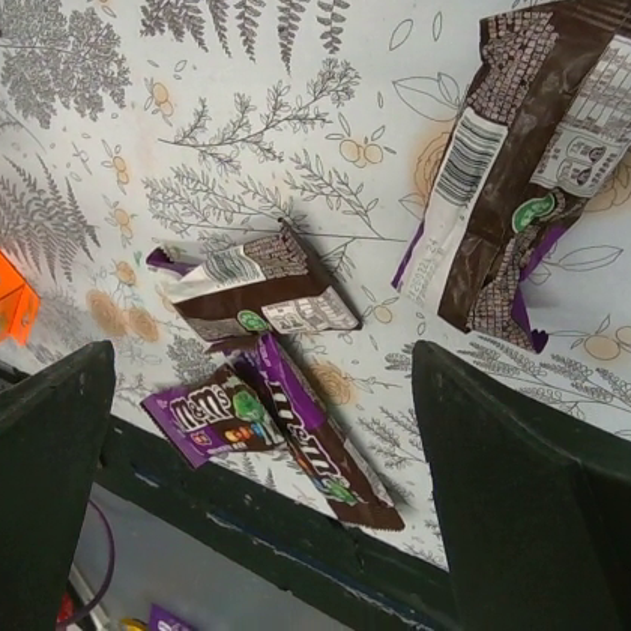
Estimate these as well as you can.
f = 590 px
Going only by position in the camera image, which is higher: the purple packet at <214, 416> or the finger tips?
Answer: The finger tips.
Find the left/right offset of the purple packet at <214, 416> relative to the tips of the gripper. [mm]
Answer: left: 31
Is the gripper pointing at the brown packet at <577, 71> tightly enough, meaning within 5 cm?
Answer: Nope.
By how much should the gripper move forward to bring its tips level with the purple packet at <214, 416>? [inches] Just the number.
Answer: 3.4
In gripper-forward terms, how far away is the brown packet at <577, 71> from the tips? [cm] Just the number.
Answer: 6.2
